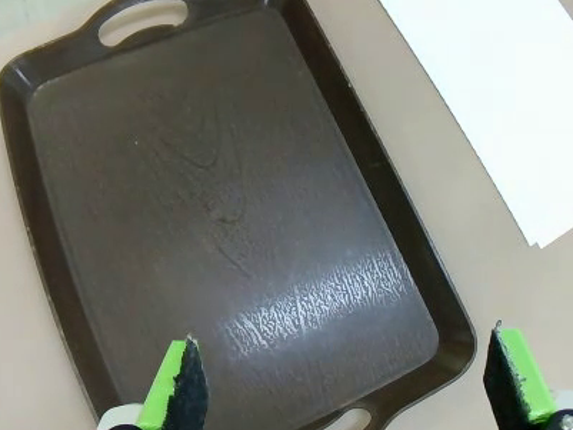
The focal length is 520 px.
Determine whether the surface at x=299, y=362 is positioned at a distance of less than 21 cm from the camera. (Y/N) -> N
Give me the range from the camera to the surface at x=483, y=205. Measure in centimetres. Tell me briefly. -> 44 cm, roughly.
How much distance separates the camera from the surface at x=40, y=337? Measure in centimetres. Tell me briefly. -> Approximately 37 cm.
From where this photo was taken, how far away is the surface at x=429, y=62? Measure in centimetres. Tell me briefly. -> 47 cm from the camera.
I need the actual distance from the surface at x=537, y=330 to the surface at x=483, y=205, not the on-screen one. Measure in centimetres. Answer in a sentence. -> My estimate is 12 cm.
